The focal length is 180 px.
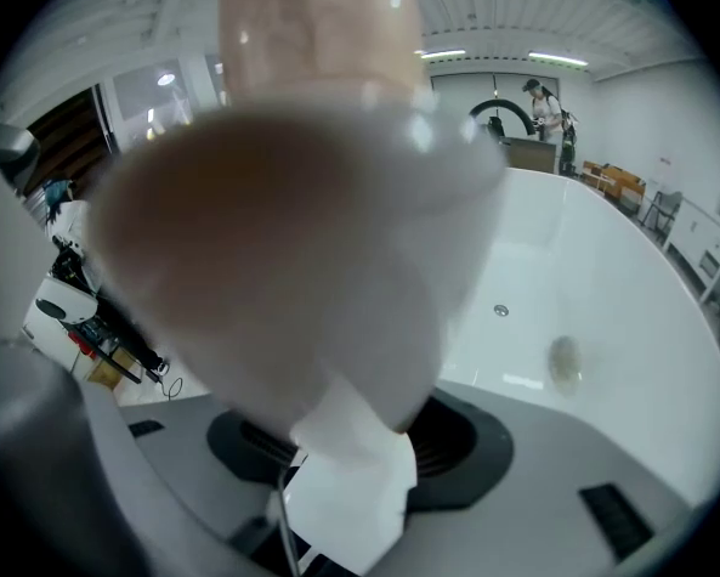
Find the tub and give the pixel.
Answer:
[646, 340]

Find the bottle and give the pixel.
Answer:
[316,207]

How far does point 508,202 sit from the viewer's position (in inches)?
33.62

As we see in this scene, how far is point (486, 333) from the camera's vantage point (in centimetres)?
63.1

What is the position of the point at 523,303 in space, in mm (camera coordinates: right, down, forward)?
(731, 68, 658)

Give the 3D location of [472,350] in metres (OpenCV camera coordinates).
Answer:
(0.417, 0.230, 0.599)

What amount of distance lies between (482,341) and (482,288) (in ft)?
0.96

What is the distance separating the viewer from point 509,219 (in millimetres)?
880

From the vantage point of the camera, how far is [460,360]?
586mm

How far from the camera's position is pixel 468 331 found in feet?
2.17

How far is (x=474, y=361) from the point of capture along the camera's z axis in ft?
1.86

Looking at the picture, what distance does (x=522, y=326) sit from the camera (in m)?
0.59

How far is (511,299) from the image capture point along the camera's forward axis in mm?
694
